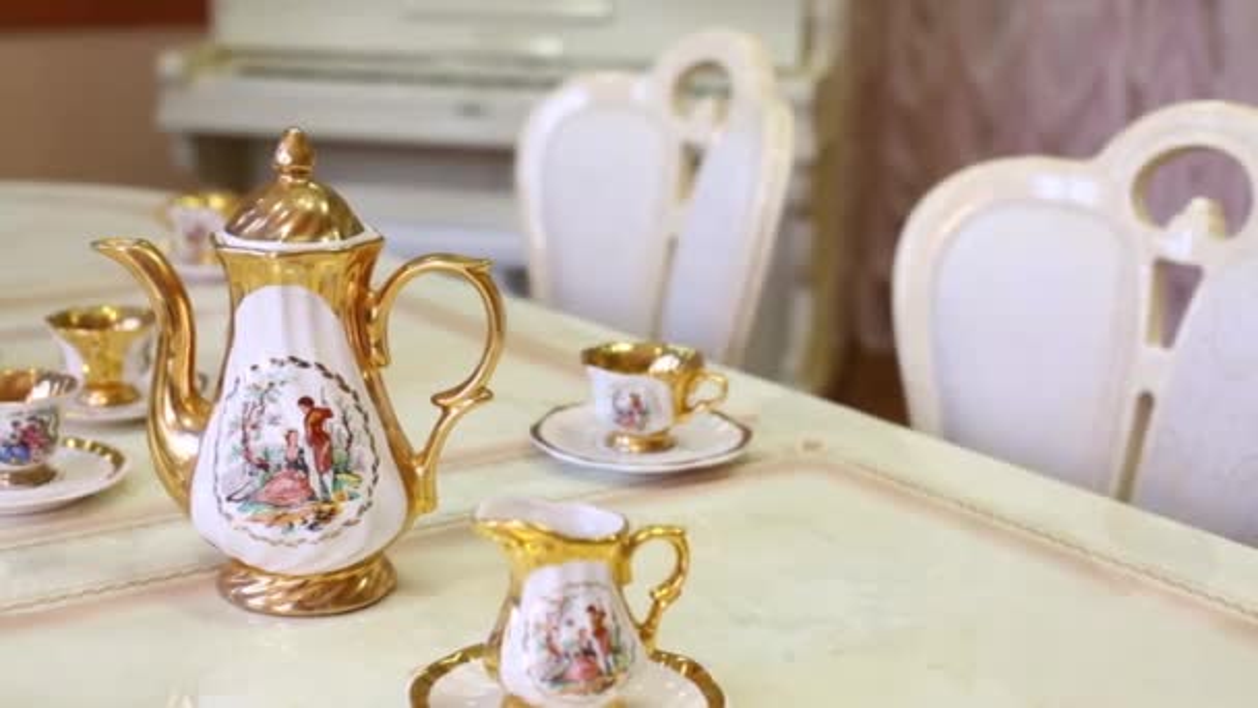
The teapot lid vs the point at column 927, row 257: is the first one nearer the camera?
yes
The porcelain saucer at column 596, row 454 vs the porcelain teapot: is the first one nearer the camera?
no
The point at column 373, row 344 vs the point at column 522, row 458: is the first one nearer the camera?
yes
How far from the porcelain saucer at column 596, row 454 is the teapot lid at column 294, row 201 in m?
It's about 0.33 m.
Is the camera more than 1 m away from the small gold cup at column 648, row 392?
yes
